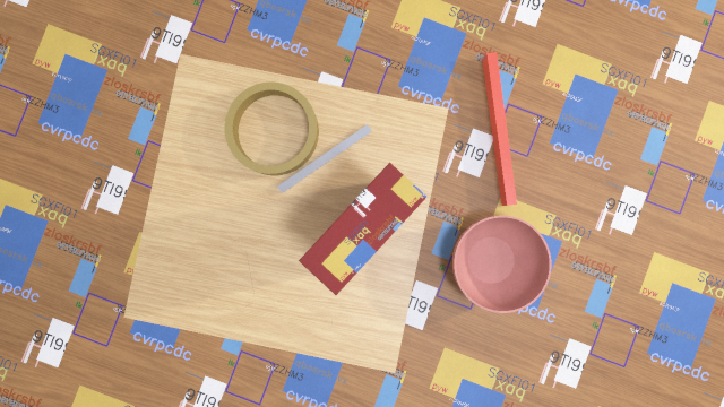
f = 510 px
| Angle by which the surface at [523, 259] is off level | 44 degrees |
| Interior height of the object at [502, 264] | 4.3 centimetres |
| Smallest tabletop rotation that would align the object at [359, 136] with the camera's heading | 56 degrees |
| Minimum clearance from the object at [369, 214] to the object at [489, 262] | 6.1 centimetres |
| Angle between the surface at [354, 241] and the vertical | 90 degrees |
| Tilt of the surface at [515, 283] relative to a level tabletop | 46 degrees |
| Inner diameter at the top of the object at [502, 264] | 8.8 centimetres |
